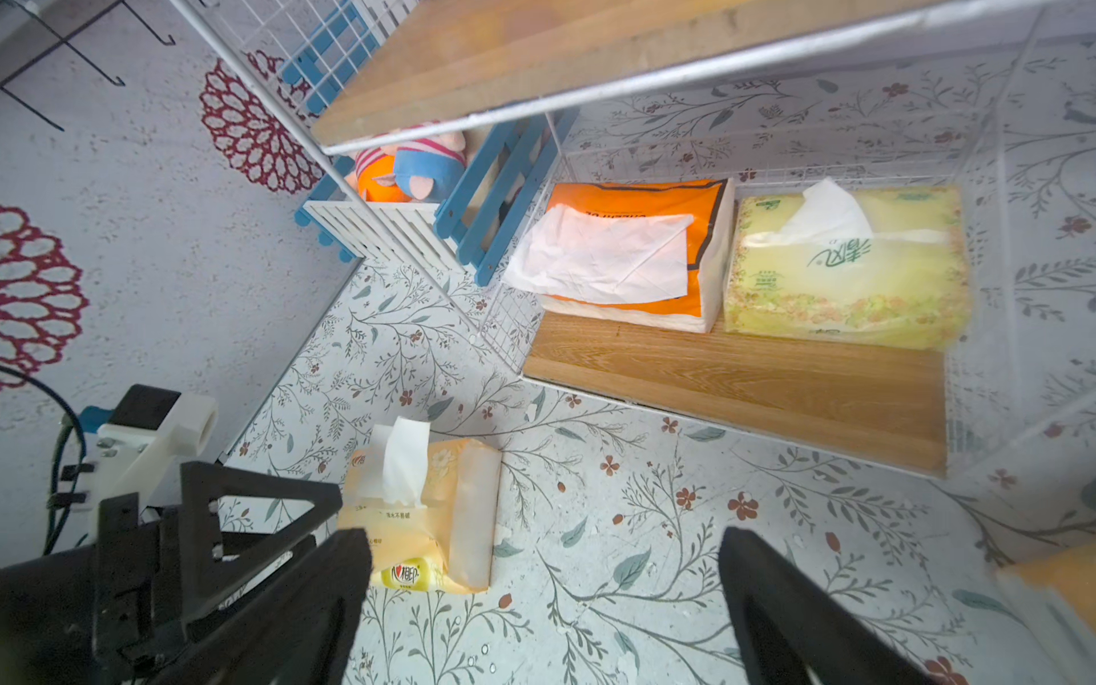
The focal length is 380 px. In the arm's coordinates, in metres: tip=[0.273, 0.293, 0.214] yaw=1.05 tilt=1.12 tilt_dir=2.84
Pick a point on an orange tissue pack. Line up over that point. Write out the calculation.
Orange tissue pack: at (645, 199)
Where the gripper would land: (670, 597)
Offset right in the image ≈ 0.037 m (as if seen from straight overhead; perspective puts the point's pixel left of the landing spot)
Offset up in the image ≈ 0.249 m
Image right, in the arm's axes = (cos(yaw), sin(yaw)) = (cos(1.05), sin(1.05)) = (0.498, 0.867)
Image up, in the arm's axes = (-sin(yaw), cos(yaw)) = (-0.867, 0.498)
Move = offset right · image right + offset up · image up = 0.037 · (0.498, 0.867) + 0.249 · (-0.867, 0.498) = (-0.197, 0.156) m
Goal = tip + move = (0.273, 0.293) + (-0.197, 0.156) = (0.076, 0.449) m
Distance to move = √((-0.197)² + 0.156²) = 0.251 m
Lined up to begin with (within 0.02 m)? 0.251 ≥ 0.02, so no
